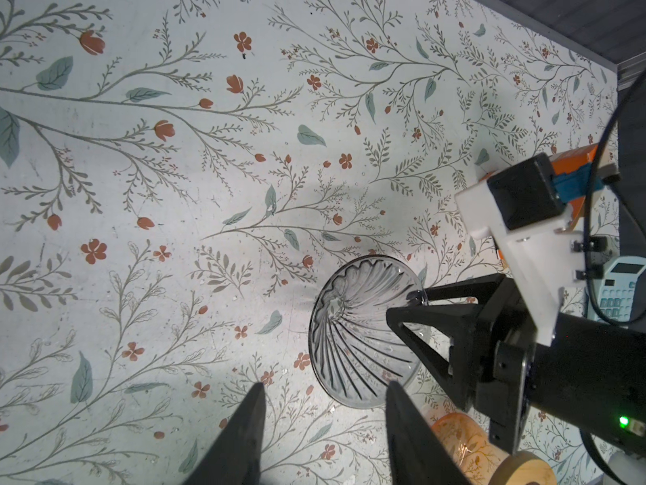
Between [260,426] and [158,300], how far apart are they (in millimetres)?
183

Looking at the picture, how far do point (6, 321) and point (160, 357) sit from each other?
0.100 meters

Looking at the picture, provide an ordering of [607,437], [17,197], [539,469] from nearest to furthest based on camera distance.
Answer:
[607,437] < [17,197] < [539,469]

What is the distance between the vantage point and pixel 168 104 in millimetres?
231

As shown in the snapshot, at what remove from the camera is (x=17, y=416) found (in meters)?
0.192

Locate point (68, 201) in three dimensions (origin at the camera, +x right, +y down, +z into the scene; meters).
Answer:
(-0.191, -0.029, 0.205)

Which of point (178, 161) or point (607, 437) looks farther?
point (178, 161)

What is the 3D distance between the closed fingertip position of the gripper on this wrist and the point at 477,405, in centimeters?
13.0

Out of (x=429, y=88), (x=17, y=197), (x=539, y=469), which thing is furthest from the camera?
(x=429, y=88)

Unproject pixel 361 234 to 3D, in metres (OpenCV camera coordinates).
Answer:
(0.044, -0.008, 0.303)

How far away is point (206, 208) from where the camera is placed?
242 mm

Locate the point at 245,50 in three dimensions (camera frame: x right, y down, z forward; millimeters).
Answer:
(-73, -169, 256)

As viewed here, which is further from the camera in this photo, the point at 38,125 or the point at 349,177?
the point at 349,177

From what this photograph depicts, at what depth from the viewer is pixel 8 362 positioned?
0.191m

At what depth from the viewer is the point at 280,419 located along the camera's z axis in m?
0.265

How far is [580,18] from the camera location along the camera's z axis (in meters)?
0.465

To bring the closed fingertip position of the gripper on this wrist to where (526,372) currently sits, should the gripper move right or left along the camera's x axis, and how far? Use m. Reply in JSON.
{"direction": "right", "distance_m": 0.113}

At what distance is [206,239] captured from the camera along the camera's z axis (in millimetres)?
242

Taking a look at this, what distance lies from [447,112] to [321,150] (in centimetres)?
19.2

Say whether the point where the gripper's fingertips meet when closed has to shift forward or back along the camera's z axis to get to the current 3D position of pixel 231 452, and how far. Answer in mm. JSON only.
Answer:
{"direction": "back", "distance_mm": 29}

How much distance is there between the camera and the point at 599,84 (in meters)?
0.504

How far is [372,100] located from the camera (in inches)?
12.25

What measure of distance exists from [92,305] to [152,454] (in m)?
0.124

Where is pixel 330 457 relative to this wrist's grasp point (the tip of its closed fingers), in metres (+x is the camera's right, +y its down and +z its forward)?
(0.008, 0.159, 0.190)

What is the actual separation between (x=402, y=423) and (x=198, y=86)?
274 mm

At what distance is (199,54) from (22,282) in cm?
21.5
